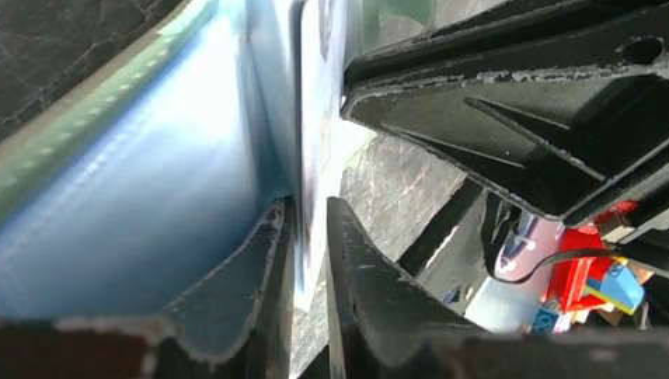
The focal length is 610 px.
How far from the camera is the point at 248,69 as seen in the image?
0.13 meters

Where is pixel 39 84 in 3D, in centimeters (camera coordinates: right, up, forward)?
(-5.2, 1.9, 10.5)

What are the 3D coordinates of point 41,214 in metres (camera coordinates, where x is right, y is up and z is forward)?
(-0.051, -0.004, 0.106)

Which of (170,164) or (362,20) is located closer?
(170,164)

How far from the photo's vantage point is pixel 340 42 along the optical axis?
0.542 ft

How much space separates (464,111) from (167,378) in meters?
0.16

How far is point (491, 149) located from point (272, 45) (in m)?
0.09

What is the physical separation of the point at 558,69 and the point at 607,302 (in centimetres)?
80.9

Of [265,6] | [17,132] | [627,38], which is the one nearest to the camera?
[17,132]

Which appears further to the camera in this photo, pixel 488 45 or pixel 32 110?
pixel 488 45

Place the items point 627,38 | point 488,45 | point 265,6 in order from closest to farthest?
point 265,6 → point 627,38 → point 488,45

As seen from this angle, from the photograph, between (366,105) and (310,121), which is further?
(366,105)

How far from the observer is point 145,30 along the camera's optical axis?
0.396 feet

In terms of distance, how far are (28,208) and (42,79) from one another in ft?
0.07

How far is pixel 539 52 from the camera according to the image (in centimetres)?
16.2

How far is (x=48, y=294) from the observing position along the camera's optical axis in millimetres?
112

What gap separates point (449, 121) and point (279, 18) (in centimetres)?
7.3

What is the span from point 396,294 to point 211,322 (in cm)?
2.7

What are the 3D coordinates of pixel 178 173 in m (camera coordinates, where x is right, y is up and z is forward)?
(-0.032, 0.003, 0.125)

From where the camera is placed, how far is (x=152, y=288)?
0.13 meters

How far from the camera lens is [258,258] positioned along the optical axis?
0.335 feet

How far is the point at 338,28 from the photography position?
16.2 cm

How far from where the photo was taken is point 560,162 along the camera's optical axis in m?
0.19
